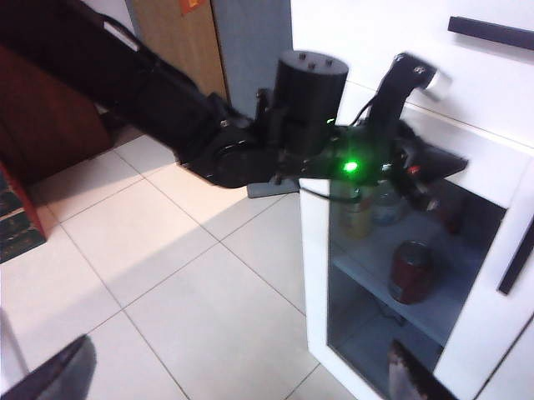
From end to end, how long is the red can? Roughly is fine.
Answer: Around 12 centimeters.
